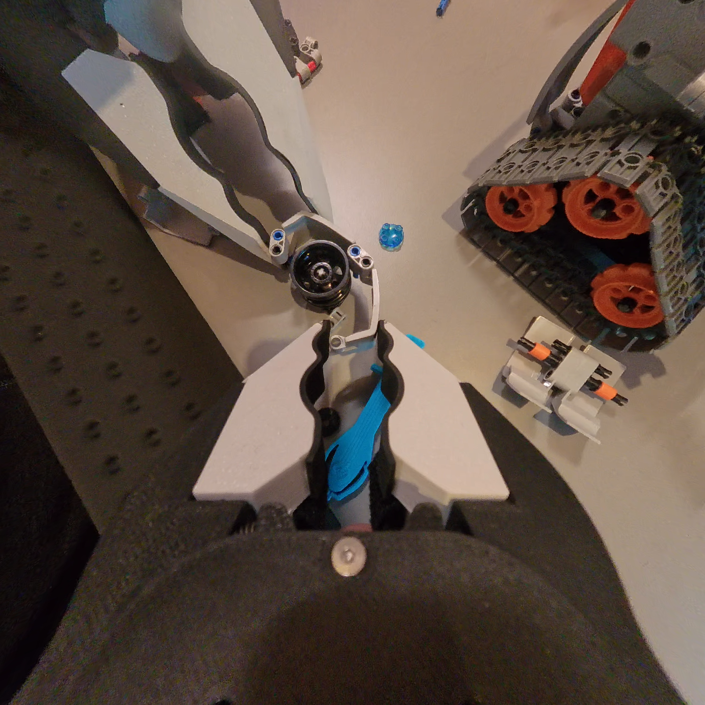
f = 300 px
Prompt: I want the one farther from the camera, the thin curved panel @ (376,305) or the surface at (128,331).
Response: I think the surface at (128,331).

Prompt: What's the camera's distance to the surface at (27,97)?
Response: I'd estimate 19.2 cm.

Prompt: Straight-line distance, the surface at (27,97) to the thin curved panel @ (376,305)?
Response: 27.1 cm or so.

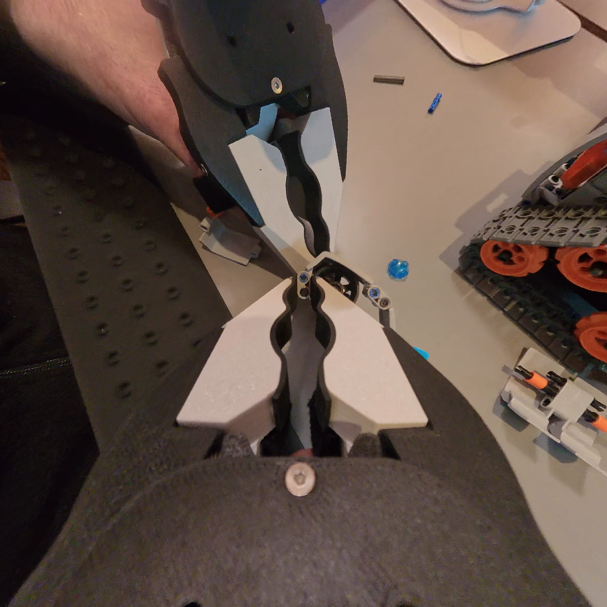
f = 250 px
Prompt: What's the camera's distance to the black dotted mat @ (115,262)?
Response: I'd estimate 17.9 cm.

Prompt: Straight-line distance, the blue round stud @ (397,269) to the grey panel @ (229,241)?
Response: 13.3 cm or so.

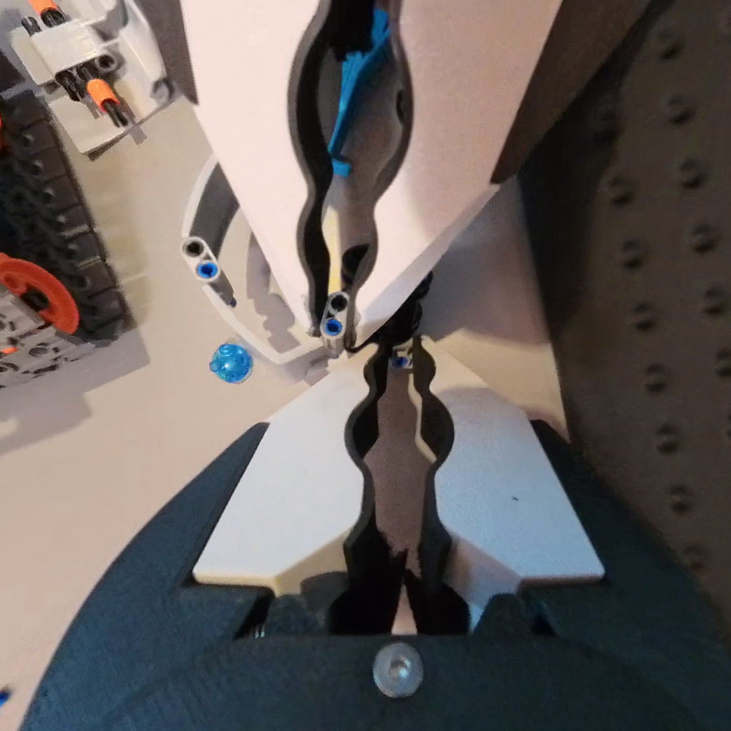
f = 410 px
Prompt: What's the camera's distance to the blue stud @ (230,362)?
Response: I'd estimate 17.0 cm.

Prompt: Straight-line distance, the surface at (264,139) to the blue stud @ (230,362)?
Response: 9.9 cm or so.

